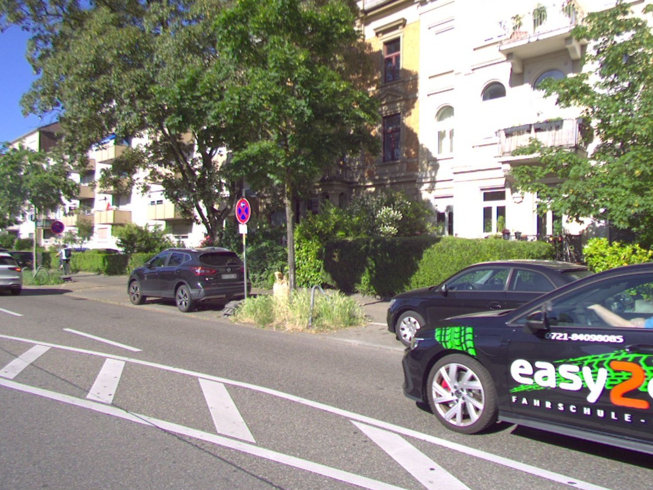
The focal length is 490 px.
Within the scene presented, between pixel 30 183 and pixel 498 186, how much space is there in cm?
2061

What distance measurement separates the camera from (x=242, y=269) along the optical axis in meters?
13.3

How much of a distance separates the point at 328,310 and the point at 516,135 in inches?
408

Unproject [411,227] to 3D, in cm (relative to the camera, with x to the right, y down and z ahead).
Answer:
(354, -74, 2012)

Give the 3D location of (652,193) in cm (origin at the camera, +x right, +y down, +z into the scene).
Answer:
(697, -106, 998)

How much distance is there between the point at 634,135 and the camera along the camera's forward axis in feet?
39.7

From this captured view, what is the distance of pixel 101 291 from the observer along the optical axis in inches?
809

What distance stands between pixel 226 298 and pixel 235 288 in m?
0.36

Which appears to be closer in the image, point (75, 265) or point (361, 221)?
point (361, 221)

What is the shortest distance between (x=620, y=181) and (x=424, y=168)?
12457 mm

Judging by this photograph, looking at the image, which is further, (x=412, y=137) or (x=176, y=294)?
(x=412, y=137)

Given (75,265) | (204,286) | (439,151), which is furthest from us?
(75,265)

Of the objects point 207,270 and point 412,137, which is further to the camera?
point 412,137

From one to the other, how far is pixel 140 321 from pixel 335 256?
19.8ft

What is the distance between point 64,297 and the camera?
18254mm

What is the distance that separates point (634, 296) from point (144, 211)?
43071mm

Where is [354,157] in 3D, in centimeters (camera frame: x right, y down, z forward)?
(68, -203, 1158)

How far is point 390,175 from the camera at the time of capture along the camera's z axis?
23692mm

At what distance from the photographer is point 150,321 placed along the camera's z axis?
11570 mm

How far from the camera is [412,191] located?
74.5 ft

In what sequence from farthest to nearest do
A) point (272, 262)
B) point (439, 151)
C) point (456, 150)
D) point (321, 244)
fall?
point (439, 151)
point (456, 150)
point (272, 262)
point (321, 244)

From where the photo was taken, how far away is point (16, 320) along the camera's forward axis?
11.3 metres

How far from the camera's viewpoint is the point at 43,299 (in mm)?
17234
